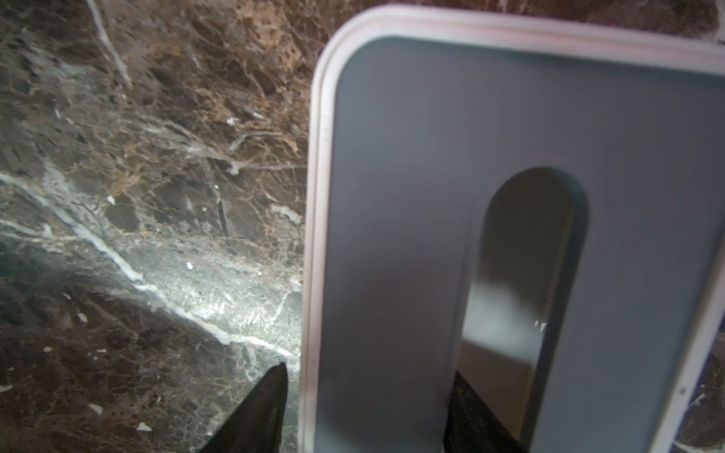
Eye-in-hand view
<question>I'd like to know which is nearer the camera: the point at column 144, row 380 or the point at column 448, row 355. Reply in plain English.</question>
<answer>I'd say the point at column 448, row 355.</answer>
<question>Camera-to-point at column 316, row 235 range? Reply in plain English.</question>
<answer>68 mm.</answer>
<question>i need the depth for the point at column 329, row 59
Reply in plain English.</question>
<answer>Estimated at 60 mm.</answer>
<question>what depth is the point at column 373, row 436 at
Reply in plain English.</question>
<answer>Roughly 80 mm from the viewpoint.</answer>
